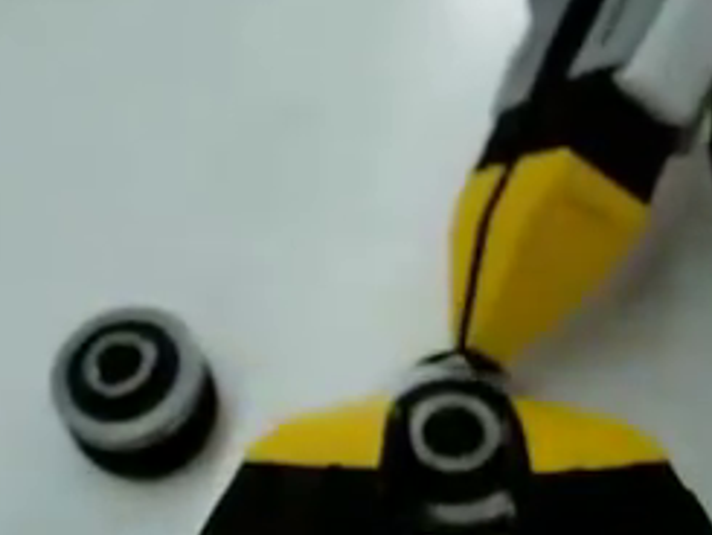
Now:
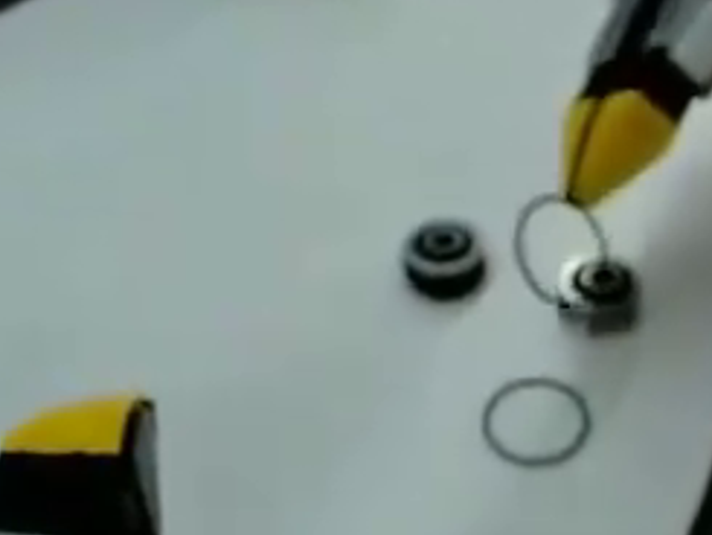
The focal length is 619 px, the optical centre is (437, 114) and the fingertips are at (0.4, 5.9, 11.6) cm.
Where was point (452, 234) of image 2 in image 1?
[137, 345]
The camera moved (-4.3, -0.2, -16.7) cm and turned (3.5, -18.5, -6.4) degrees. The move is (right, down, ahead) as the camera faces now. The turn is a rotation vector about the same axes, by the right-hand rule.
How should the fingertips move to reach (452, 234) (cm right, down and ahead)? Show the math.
Match in image 1: (137, 345)
Lens distortion: too large to triangulate
Depth ≈ 31.3 cm
Right of the camera = (x - centre x) × depth / focal length = (452 - 437) × 31.3 / 619 = 0.8 cm
Down from the camera = (y - centre y) × depth / focal length = (234 - 114) × 31.3 / 619 = 6.1 cm
From the fingertips = (right, down, depth) - fingertips = (0.8, 6.1, 31.3) - (0.4, 5.9, 11.6) = (0.4, 0.2, 19.7) cm
Between the fingers? no
